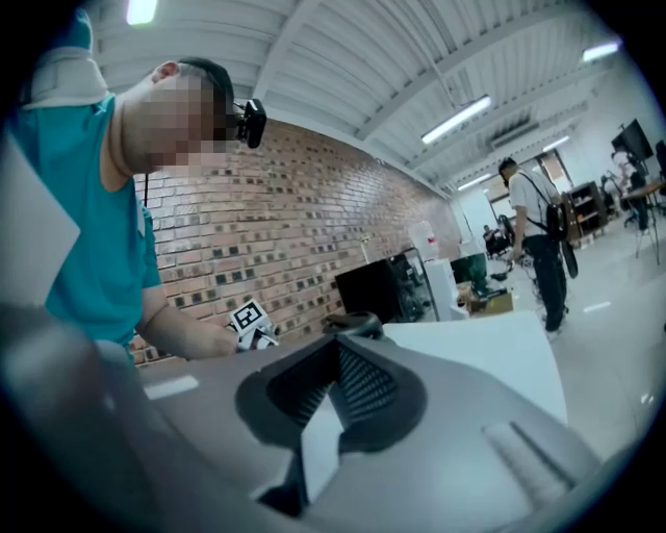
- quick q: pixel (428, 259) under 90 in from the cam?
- yes
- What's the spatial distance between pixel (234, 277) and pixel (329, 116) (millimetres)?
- roughly 2183 mm
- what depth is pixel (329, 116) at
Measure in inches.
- roughly 62.9 in
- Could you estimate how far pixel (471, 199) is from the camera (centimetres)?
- roughly 403.9 cm
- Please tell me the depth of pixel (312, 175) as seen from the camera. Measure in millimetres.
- roughly 1143 mm
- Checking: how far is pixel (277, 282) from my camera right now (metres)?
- roughly 0.785 m
